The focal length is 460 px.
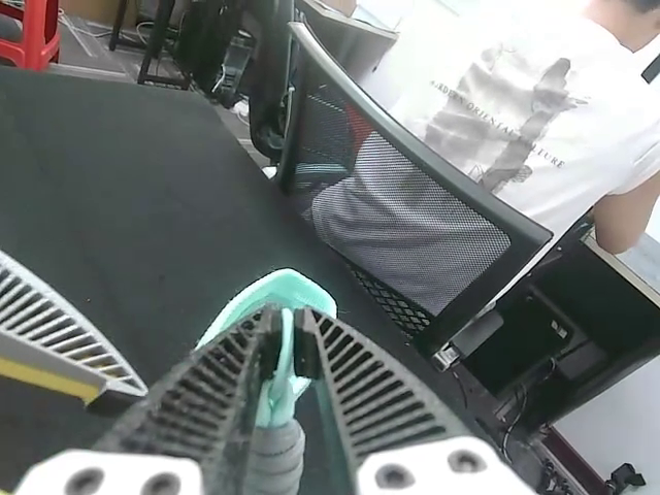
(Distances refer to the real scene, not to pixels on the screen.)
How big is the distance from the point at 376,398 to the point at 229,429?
0.028 meters

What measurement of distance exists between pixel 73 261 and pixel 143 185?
4.76 inches

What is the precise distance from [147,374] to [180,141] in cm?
29.9

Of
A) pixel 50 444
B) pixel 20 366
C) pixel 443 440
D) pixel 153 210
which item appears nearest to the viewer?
pixel 443 440

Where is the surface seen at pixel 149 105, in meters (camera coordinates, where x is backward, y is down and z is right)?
(-0.563, -0.171, -0.228)

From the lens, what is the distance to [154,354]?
35.6 centimetres

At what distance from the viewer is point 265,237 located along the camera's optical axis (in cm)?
50.3

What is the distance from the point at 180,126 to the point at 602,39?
1.670 ft

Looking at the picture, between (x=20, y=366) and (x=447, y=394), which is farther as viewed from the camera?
(x=447, y=394)

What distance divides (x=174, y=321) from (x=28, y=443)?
129mm

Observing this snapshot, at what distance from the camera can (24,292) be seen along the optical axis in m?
0.127

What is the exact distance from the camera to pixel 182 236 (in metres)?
0.448

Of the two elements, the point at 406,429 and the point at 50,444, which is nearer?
the point at 406,429

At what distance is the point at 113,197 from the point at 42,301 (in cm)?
34.4

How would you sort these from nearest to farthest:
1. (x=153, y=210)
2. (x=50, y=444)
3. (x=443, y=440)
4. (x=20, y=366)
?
(x=443, y=440) < (x=20, y=366) < (x=50, y=444) < (x=153, y=210)

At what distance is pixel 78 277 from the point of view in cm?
36.9

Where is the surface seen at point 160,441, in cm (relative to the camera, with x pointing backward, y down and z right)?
(-7.8, 3.2, -3.0)

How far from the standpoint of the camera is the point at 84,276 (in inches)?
14.65

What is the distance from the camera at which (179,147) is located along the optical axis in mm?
535

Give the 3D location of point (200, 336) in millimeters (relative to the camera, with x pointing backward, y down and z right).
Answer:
(-385, 74, -114)

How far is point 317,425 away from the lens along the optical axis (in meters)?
0.383

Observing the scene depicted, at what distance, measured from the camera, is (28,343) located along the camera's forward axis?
121 mm
